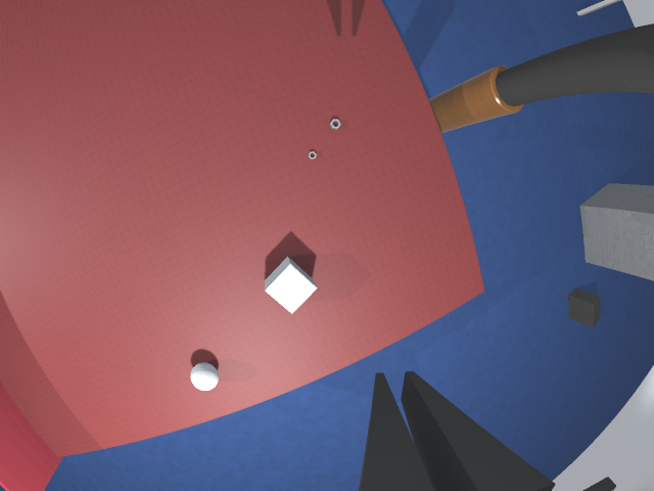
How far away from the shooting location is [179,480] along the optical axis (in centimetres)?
135.9

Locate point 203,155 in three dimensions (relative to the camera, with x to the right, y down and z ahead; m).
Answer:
(-0.164, -0.119, 0.375)

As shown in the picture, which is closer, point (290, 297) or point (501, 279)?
point (290, 297)

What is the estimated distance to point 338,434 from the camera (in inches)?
58.81

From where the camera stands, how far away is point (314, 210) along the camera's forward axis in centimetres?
41.7

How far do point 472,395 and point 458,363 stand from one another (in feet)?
1.105

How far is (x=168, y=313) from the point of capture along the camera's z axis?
39.8 centimetres

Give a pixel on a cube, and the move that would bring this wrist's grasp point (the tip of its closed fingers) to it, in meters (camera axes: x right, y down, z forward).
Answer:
(289, 284), offset (-0.077, -0.017, 0.247)

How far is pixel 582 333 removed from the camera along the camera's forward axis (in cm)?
186.5

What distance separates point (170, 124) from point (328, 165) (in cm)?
22.7

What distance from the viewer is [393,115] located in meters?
0.417

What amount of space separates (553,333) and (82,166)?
2557mm

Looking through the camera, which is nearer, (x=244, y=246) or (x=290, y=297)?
(x=290, y=297)

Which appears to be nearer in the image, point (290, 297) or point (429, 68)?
point (290, 297)

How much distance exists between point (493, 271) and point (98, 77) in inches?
69.76

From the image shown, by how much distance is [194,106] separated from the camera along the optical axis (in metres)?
0.361

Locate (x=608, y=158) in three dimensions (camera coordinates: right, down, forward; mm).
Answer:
(2234, -693, 1649)

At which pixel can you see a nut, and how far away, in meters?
(337, 122), 0.399 meters

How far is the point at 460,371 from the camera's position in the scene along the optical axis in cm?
159.0

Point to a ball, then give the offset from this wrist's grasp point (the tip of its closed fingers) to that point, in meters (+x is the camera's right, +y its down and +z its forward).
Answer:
[204,376], offset (-0.202, 0.119, 0.252)
